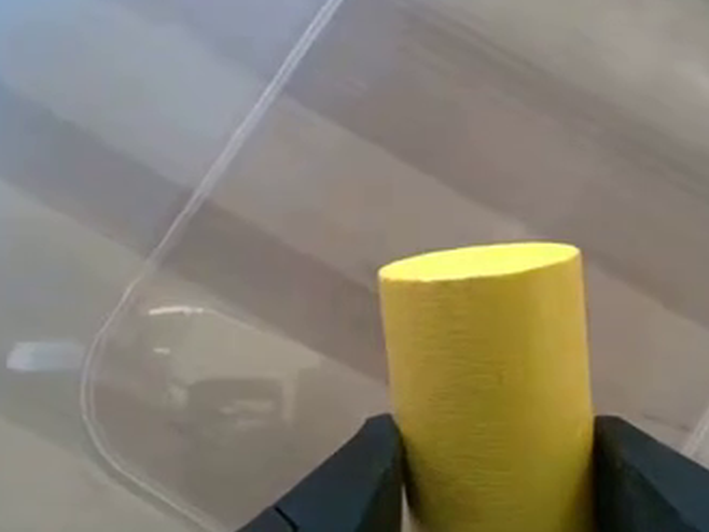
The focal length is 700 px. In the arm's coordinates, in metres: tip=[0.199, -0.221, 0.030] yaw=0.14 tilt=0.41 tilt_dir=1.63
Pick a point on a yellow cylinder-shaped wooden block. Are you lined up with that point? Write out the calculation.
Yellow cylinder-shaped wooden block: pixel (488, 451)
Spot straight below the gripper: (502, 445)
Error right in the picture ≈ -0.004 m
Error up in the picture ≈ 0.002 m
Picture right, in the arm's axes = (cos(yaw), sin(yaw)) = (cos(0.14), sin(0.14)) = (0.990, 0.140)
Picture up, in the arm's axes = (-sin(yaw), cos(yaw)) = (-0.140, 0.990)
Move = error right × picture right + error up × picture up = -0.004 × (0.990, 0.140) + 0.002 × (-0.140, 0.990) = (-0.004, 0.001) m
Target = tip + move = (0.199, -0.221) + (-0.004, 0.001) = (0.195, -0.220) m
Length of the move = √((-0.004)² + 0.001²) = 0.004 m
Lined up (within 0.02 m)? 0.004 < 0.02, so yes
